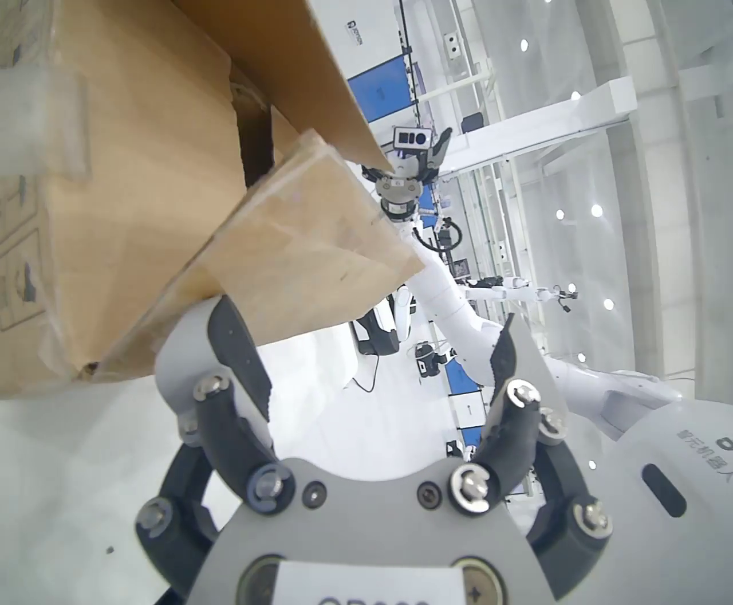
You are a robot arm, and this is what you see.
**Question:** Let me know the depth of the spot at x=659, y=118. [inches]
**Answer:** 174

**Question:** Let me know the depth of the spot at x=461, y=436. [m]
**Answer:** 6.35

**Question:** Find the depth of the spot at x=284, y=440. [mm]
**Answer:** 416

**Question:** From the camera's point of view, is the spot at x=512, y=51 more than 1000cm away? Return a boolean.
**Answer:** False

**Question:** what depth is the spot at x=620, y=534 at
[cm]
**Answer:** 27

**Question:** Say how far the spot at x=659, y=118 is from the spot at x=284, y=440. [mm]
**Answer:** 7617

